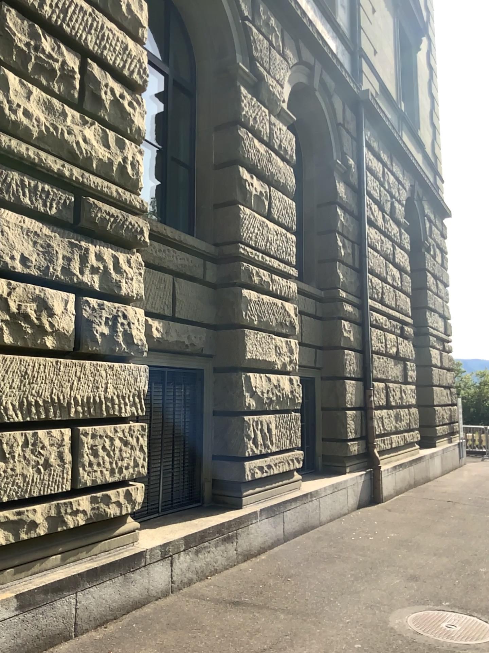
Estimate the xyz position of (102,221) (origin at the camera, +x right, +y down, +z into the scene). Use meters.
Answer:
(-1.20, -0.82, 4.57)

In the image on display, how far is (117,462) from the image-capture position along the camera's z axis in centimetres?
443

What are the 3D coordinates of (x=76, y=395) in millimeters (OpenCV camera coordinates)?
(-1265, 574, 4090)

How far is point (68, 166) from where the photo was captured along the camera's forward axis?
4.32 metres

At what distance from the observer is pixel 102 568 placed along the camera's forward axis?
3980 millimetres

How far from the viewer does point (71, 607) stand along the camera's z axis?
12.3 ft

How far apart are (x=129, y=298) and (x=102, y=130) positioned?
1493mm

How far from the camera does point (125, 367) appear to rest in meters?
4.60

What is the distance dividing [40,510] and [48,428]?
0.56 metres

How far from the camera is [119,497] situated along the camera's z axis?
174 inches

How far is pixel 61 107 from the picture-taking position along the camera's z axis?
428 centimetres

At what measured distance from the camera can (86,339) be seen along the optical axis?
167 inches

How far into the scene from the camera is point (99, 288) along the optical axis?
175 inches

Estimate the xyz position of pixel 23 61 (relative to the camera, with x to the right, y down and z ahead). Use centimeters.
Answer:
(-164, -191, 401)
